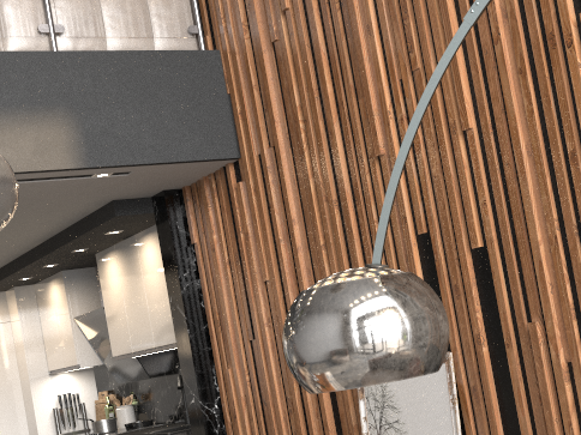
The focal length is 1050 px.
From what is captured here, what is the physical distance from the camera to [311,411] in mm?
5324

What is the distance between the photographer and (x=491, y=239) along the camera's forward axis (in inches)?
159

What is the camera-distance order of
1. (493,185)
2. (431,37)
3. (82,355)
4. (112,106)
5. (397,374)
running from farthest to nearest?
(82,355)
(112,106)
(431,37)
(493,185)
(397,374)

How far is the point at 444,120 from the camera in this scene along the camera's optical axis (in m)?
4.24

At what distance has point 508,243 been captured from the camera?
3965mm

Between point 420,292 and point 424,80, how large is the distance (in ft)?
8.34

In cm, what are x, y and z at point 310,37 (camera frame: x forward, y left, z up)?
(507, -10, 85)

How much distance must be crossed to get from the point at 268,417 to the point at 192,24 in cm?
220

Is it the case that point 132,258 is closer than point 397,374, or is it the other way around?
point 397,374

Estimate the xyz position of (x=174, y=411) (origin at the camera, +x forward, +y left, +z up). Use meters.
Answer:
(8.15, 0.91, -1.52)

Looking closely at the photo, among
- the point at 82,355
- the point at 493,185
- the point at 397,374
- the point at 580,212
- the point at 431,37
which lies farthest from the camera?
the point at 82,355

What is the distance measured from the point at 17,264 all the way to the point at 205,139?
3248 mm

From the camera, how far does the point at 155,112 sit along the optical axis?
557 cm

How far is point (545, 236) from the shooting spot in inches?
149

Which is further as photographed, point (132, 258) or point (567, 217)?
point (132, 258)

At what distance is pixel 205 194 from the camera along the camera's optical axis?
20.1 ft

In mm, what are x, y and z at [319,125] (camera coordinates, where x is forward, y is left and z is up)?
(5018, -141, 433)

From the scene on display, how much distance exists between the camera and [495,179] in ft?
13.1

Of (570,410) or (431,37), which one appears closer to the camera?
(570,410)

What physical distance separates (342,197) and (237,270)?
125cm

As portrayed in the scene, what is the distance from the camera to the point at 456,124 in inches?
164

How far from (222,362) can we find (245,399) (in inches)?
12.0

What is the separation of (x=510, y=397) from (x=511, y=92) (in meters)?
1.17
